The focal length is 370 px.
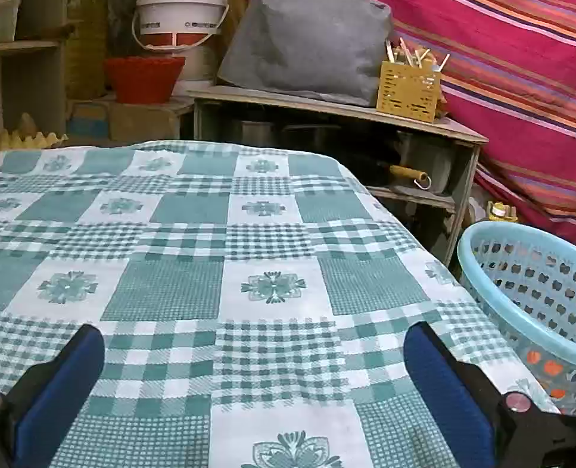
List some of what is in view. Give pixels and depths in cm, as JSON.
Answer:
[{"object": "light blue plastic basket", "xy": [555, 303], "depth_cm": 38.1}, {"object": "low cabinet", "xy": [334, 124], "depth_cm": 102.5}]

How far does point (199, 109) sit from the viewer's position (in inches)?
34.76

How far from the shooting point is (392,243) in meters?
0.355

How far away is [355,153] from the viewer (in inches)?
38.11

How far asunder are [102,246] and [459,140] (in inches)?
32.07

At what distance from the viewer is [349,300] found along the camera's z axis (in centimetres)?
26.9

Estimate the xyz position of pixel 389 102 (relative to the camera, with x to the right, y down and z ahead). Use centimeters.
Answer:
(25.5, -32.1, 84.1)

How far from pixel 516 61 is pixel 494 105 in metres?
0.187

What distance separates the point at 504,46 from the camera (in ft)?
3.175

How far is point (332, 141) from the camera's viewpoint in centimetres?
113.0

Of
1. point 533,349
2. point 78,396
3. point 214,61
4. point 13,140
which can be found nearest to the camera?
point 78,396

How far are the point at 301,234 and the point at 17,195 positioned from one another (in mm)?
355

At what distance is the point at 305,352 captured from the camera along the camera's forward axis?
0.717ft

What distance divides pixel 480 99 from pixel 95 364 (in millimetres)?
1292

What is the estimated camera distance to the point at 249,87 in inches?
40.49

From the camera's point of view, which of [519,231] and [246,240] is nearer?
[246,240]

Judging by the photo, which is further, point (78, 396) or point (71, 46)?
point (71, 46)

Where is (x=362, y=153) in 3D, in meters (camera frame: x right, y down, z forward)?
(0.204, -0.216, 0.963)
